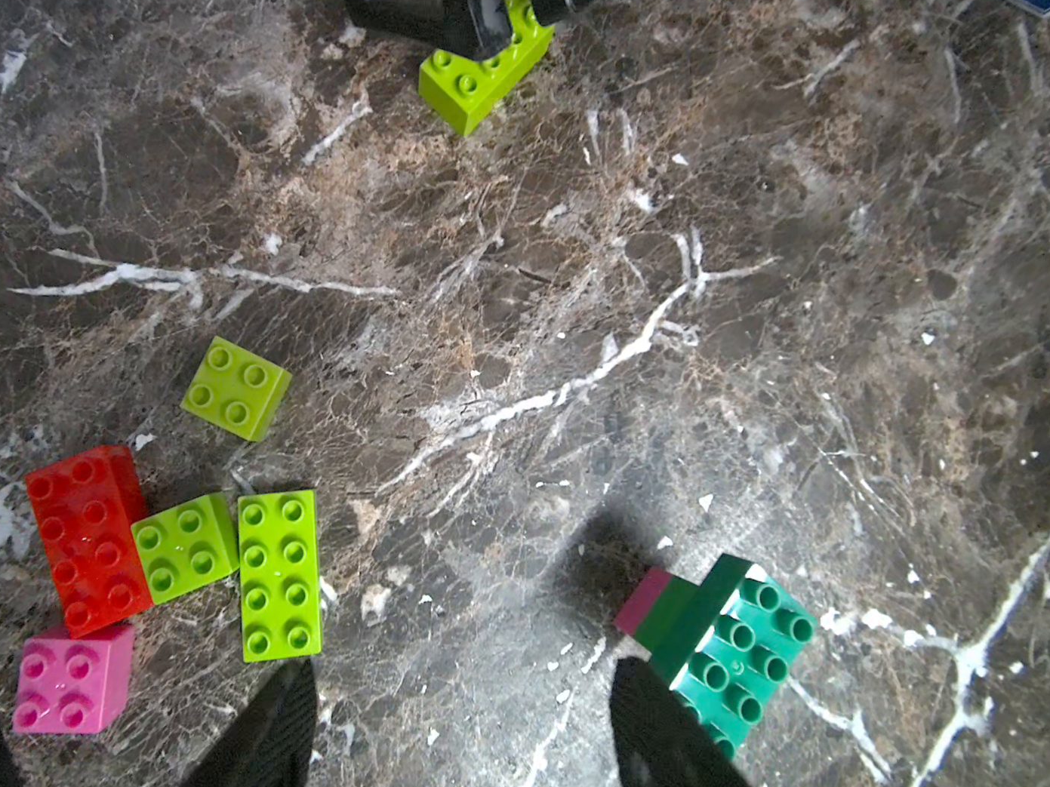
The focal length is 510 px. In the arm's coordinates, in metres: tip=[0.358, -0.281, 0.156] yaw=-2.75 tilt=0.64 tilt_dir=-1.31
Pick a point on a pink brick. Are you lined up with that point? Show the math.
Pink brick: pixel (72, 671)
Where the gripper would land if it went straight down: (426, 563)
Offset right in the picture ~ -0.134 m
Offset up in the picture ~ -0.032 m
Picture right, in the arm's axes = (cos(yaw), sin(yaw)) = (cos(-2.75), sin(-2.75)) = (-0.924, -0.382)
Picture up, in the arm's axes = (-sin(yaw), cos(yaw)) = (0.382, -0.924)
Move = offset right * picture right + offset up * picture up = -0.134 * (-0.924, -0.382) + (-0.032) * (0.382, -0.924) = (0.112, 0.081) m
New position = tip + move = (0.358, -0.281) + (0.112, 0.081) = (0.470, -0.200) m
Length of the move = sqrt(0.112**2 + 0.081**2) = 0.138 m
Lined up (within 0.02 m)? 0.138 >= 0.02, so no
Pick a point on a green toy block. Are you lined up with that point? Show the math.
Green toy block: pixel (278, 517)
Where the gripper would land if it went straight down: (426, 563)
Offset right in the picture ~ -0.063 m
Offset up in the picture ~ 0.021 m
Picture right, in the arm's axes = (cos(yaw), sin(yaw)) = (cos(-2.75), sin(-2.75)) = (-0.924, -0.382)
Picture up, in the arm's axes = (-sin(yaw), cos(yaw)) = (0.382, -0.924)
Move = offset right * picture right + offset up * picture up = -0.063 * (-0.924, -0.382) + 0.021 * (0.382, -0.924) = (0.066, 0.005) m
New position = tip + move = (0.358, -0.281) + (0.066, 0.005) = (0.424, -0.276) m
Length of the move = sqrt(0.066**2 + 0.005**2) = 0.066 m
Lined up (within 0.02 m)? 0.066 >= 0.02, so no
